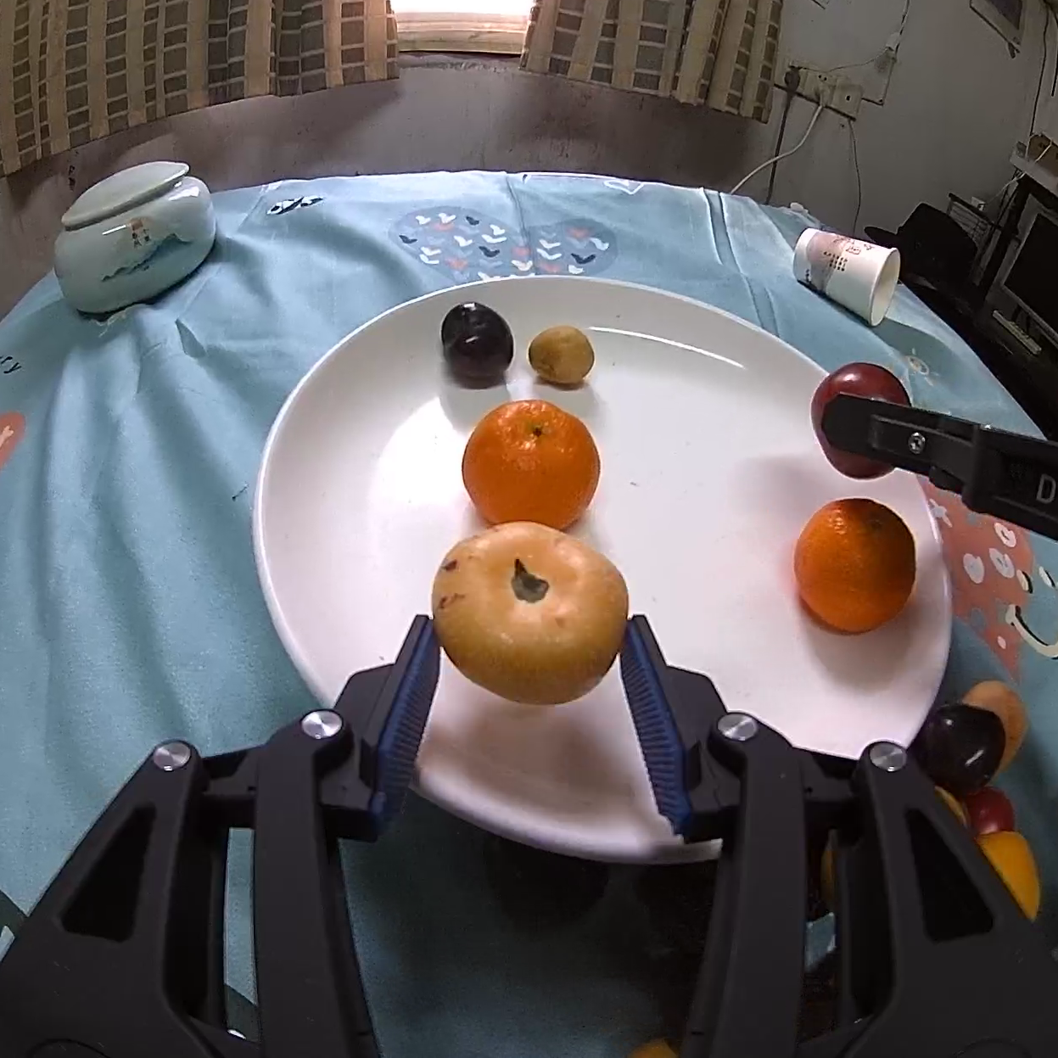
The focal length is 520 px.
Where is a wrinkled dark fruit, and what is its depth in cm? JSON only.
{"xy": [478, 344], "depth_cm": 21.2}
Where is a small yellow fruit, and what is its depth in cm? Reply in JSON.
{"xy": [562, 355], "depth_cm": 22.0}
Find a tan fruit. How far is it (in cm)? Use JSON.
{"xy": [529, 607], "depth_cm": 10.7}
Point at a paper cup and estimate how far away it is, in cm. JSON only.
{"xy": [855, 271], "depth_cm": 32.5}
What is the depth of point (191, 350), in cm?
23.5
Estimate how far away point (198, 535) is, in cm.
16.4
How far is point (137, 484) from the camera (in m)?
0.174
